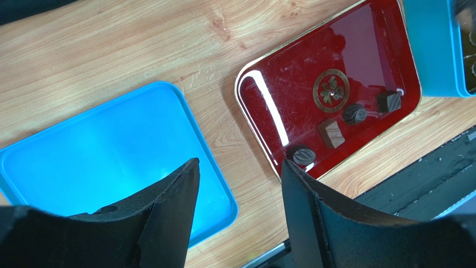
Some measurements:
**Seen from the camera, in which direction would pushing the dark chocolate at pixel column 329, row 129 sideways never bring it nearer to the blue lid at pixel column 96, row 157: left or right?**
right

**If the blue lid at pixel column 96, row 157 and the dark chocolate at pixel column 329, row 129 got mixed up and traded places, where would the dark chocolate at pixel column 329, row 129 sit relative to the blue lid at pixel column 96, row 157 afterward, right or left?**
left

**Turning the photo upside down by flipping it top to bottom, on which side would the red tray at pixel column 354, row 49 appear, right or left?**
right

